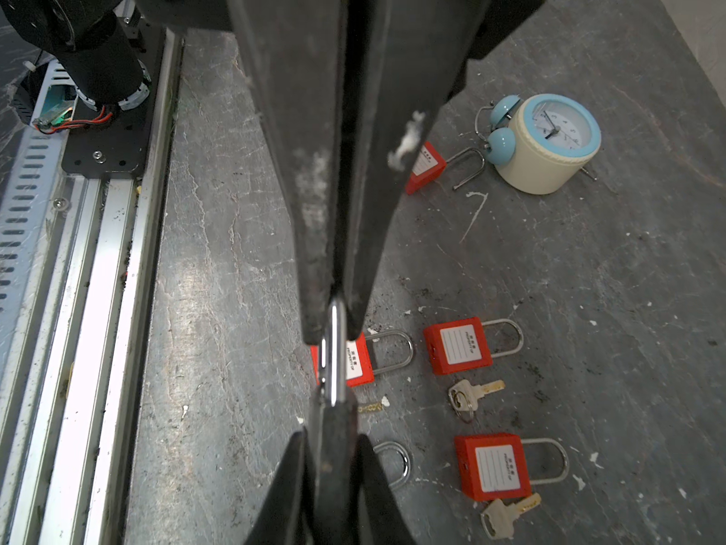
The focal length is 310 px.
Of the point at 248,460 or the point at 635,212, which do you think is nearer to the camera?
the point at 248,460

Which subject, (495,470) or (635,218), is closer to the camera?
(495,470)

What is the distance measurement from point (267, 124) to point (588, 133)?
37.0cm

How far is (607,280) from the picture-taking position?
0.343 metres

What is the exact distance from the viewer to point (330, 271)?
76 millimetres

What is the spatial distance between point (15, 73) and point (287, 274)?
1.168 feet

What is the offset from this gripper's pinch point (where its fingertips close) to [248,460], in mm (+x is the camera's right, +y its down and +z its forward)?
(-76, 84, 133)

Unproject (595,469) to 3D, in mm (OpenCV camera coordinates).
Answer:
(190, 153, 280)

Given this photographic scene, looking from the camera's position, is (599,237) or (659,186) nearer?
(599,237)

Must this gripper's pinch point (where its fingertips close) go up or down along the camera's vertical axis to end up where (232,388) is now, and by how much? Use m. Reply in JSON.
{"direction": "down", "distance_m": 0.038}

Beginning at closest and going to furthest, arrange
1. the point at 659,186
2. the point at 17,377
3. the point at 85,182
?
the point at 17,377 < the point at 85,182 < the point at 659,186

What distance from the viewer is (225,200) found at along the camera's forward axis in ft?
0.949

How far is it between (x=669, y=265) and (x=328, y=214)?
44.0 cm

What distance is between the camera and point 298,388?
25.0cm

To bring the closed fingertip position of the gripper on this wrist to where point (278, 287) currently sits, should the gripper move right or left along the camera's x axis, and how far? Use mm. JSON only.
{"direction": "left", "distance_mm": 67}

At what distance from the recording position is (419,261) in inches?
12.16

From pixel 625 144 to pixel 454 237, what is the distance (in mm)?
266

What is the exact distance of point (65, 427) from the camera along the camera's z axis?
0.208 metres

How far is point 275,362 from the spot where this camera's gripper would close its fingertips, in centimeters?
17.2

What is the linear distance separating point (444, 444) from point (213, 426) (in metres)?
0.186

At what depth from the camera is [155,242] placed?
0.265 meters

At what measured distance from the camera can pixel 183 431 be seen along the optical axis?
0.224 m

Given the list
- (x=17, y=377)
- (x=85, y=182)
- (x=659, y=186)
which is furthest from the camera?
(x=659, y=186)

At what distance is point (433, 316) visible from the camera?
0.294 m

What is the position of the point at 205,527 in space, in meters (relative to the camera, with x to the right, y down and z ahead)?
(-0.113, 0.171, 0.209)

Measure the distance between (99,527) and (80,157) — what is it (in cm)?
29.2

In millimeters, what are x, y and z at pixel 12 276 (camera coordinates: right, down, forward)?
(-295, 3, 227)
